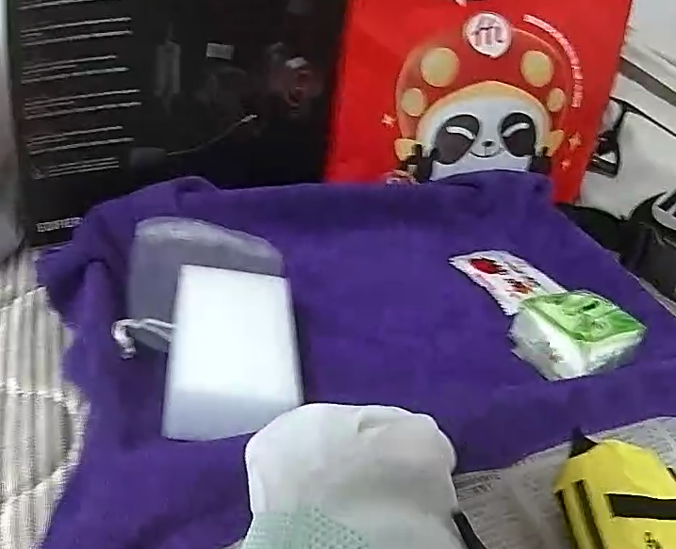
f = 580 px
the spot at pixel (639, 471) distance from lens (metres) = 0.218
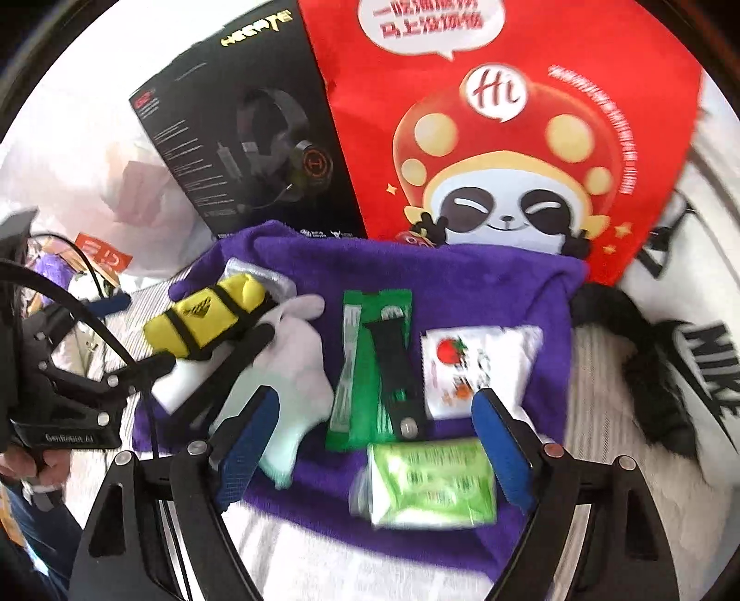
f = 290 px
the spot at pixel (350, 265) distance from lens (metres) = 0.235
